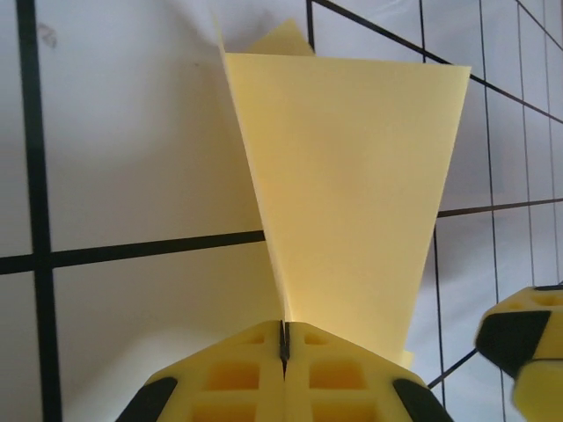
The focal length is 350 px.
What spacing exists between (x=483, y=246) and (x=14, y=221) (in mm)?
285

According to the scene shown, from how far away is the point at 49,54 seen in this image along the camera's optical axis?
0.09m

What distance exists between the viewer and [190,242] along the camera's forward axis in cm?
10.9

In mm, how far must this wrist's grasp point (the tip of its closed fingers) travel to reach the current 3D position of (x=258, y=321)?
33

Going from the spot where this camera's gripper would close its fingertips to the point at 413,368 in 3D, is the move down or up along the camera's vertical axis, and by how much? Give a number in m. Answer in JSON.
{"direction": "down", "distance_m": 0.052}

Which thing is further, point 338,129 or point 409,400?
point 338,129

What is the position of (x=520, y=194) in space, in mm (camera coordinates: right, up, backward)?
(228, 17, -327)

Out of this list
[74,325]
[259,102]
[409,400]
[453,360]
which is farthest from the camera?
[453,360]

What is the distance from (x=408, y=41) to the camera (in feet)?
0.66

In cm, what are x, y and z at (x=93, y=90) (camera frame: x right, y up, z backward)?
(-5.0, 3.3, -9.2)

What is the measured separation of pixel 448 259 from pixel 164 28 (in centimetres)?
20.5

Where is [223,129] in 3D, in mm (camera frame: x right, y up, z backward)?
(-19, 28, -118)

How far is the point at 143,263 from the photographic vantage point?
0.10 m

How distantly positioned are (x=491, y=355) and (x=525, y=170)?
0.914 ft

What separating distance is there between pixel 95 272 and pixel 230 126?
2.46 inches

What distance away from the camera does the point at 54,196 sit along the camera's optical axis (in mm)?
86

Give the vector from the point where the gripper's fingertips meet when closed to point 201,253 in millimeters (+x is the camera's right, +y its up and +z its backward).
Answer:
(-26, 21, -18)

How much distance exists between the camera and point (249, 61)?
110 millimetres

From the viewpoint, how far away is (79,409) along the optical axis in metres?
0.09

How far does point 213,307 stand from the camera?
0.373 feet

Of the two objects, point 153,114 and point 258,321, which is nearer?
point 153,114

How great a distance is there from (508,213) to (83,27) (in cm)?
33.4

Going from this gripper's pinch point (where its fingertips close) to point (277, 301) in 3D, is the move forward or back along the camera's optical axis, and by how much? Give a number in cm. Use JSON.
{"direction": "forward", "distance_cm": 3.7}

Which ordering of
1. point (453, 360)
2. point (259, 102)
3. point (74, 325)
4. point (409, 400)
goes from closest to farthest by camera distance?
point (409, 400)
point (74, 325)
point (259, 102)
point (453, 360)

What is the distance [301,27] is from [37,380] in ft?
0.49

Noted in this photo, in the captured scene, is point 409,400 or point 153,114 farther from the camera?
point 153,114

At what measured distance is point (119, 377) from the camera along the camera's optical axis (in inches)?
3.72
